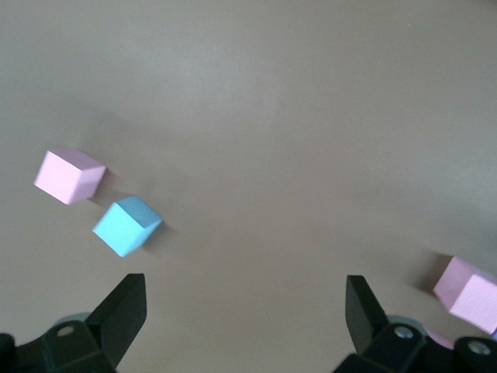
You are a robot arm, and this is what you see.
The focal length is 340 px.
[request] How big a vertical shift, in the end effector's frame, aims the gripper at the pink block at 69,175?
[reply] Up by 1.9 cm.
[request] Which way, and how far, should the hand shift sideways to be centered on the blue block at 128,223?
[A] left by 19.4 cm
[B] right by 19.4 cm
[reply] A
[request] How far apart sideways are the gripper tips and the pink block at 69,175, and in what direction?
[A] left by 28.4 cm
[B] right by 28.4 cm
[reply] A
